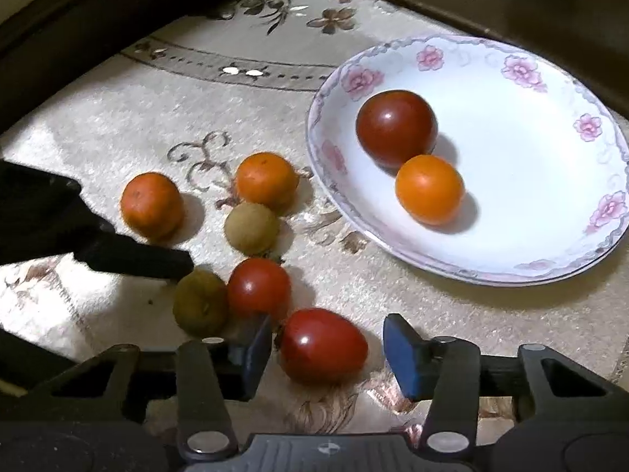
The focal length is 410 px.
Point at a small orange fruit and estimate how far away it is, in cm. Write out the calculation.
Pixel: (429, 190)
Endpoints: (404, 163), (457, 216)
Size in the image = sqrt((457 - 404)^2 + (216 - 163)^2) = 75 px
True size: about 3.4 cm
Depth = focal length * true size / size in the image = 410 * 3.4 / 75 = 18.6 cm
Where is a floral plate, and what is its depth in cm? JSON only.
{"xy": [599, 161], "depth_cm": 19.4}
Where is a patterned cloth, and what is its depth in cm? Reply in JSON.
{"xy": [109, 122], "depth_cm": 26.0}
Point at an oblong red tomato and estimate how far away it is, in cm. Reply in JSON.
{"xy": [322, 352], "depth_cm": 14.5}
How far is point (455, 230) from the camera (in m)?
0.192
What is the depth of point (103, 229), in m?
0.151
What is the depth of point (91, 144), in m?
0.249
